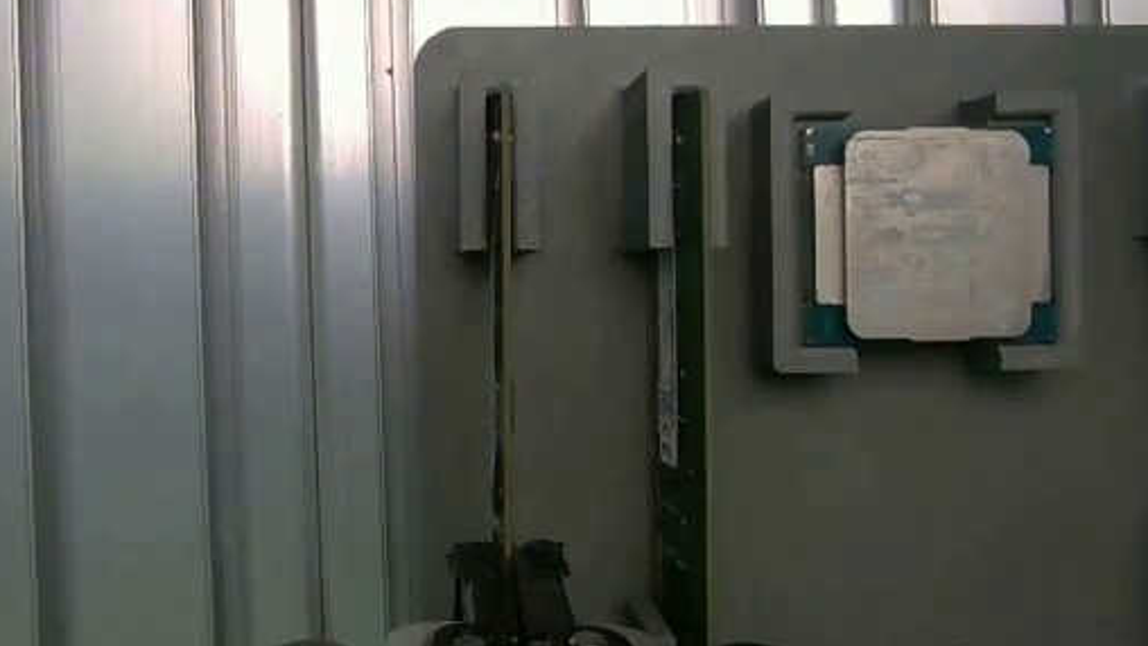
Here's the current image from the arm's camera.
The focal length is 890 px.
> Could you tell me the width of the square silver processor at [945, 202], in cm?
About 4.1 cm
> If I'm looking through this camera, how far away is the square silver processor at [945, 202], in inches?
About 7.0 in
